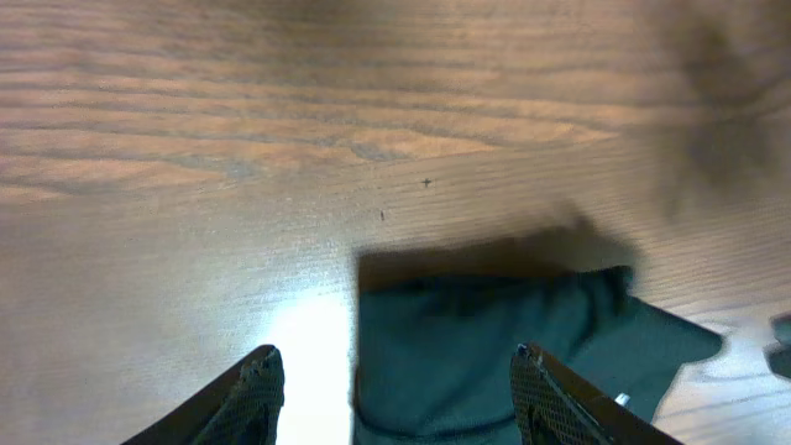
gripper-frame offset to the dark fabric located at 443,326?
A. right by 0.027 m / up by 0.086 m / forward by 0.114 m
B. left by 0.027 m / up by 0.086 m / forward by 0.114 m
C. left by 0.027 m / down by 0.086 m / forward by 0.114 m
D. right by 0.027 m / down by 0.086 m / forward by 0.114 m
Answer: D.
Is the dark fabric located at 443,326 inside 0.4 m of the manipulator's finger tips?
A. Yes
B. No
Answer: A.
